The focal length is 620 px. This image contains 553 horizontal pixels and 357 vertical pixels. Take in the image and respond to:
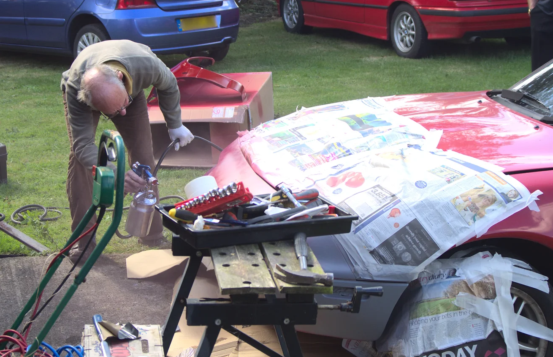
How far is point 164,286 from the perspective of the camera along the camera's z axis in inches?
133

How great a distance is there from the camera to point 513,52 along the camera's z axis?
314 inches

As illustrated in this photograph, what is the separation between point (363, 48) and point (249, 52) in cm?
162

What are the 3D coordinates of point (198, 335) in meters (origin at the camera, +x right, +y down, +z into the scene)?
(-0.37, 0.74, 2.92)

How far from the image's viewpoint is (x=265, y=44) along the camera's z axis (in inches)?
362

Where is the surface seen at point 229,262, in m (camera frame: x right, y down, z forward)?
(-0.14, 0.26, 1.90)

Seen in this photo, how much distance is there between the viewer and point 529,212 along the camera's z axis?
2313mm

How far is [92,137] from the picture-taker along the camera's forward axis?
3.22m

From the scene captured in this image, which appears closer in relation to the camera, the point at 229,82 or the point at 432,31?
the point at 229,82

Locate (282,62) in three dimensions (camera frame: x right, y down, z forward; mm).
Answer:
(80, -1523, 8043)

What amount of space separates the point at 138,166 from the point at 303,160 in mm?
759

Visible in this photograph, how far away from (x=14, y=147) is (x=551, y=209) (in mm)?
4562

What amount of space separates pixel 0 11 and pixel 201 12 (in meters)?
2.82

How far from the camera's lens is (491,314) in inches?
90.9

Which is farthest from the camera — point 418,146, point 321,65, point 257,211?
point 321,65

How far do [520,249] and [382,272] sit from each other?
615mm

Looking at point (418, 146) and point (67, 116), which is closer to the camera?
point (418, 146)

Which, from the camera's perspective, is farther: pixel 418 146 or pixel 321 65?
pixel 321 65

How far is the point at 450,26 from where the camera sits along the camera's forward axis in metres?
7.17

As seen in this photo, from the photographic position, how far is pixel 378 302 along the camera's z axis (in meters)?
2.28

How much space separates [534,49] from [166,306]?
11.1 feet

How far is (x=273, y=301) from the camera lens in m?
1.95

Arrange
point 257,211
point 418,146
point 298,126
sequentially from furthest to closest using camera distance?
point 298,126 → point 418,146 → point 257,211
